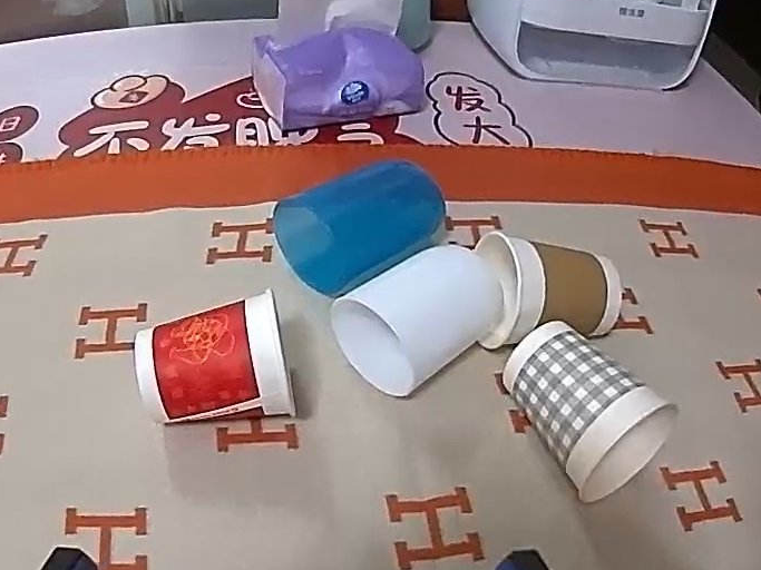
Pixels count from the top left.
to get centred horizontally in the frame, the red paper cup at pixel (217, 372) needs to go right.
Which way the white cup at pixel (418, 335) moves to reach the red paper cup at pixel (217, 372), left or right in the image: left.
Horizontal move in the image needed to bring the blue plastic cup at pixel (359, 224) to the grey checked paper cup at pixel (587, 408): right.
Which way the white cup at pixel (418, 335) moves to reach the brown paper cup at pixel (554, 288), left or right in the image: right.
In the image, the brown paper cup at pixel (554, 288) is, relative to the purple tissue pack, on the right.
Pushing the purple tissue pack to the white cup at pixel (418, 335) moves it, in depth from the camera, closer
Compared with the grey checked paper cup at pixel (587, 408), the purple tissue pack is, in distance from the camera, farther.
